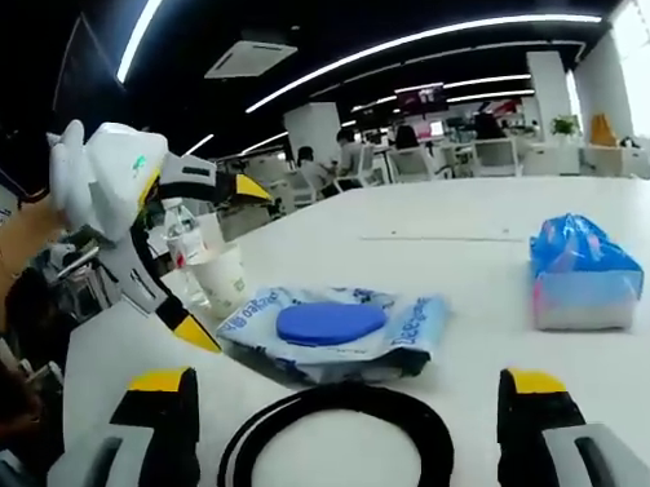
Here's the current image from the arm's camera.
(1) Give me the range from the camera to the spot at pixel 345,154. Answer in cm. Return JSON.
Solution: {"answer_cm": 276.4}
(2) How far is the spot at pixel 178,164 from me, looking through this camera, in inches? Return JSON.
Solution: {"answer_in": 8.1}
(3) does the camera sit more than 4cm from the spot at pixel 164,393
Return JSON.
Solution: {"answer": true}
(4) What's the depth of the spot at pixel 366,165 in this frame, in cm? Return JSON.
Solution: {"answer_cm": 267.1}
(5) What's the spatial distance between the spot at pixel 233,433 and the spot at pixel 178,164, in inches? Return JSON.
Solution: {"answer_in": 8.7}
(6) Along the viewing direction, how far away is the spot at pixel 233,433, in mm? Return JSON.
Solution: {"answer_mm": 158}
